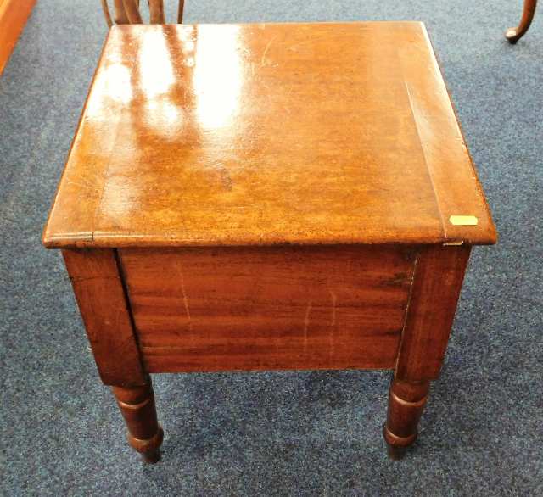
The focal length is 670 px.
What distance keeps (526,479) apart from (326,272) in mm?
592

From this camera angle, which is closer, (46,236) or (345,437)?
(46,236)

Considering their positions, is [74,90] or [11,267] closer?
[11,267]

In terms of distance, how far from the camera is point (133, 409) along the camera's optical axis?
41.3 inches

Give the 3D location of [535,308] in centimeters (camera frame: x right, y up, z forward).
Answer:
(56, -13, 143)

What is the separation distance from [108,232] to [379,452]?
0.67 meters

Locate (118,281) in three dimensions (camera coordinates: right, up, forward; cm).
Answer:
(-20, -4, 86)

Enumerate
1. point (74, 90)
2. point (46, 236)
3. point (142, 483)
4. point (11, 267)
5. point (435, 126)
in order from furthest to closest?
point (74, 90) > point (11, 267) > point (142, 483) > point (435, 126) > point (46, 236)

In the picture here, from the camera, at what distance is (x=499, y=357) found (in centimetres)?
134

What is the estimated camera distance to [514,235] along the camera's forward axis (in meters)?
1.59

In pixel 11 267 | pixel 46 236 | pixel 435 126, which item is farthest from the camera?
pixel 11 267

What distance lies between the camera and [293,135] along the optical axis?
3.16 feet

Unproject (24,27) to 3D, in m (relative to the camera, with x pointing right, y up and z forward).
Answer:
(-0.87, 0.77, 2.35)

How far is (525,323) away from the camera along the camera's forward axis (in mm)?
1402

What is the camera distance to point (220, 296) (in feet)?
2.95

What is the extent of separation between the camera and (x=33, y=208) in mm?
1673

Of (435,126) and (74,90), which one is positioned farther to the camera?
(74,90)

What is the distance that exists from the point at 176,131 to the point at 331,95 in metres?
0.25

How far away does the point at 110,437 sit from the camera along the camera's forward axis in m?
1.22

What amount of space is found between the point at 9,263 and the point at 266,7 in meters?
1.37

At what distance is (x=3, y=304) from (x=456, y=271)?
1015 millimetres

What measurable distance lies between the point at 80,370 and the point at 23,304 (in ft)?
0.77

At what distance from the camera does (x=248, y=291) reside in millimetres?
893
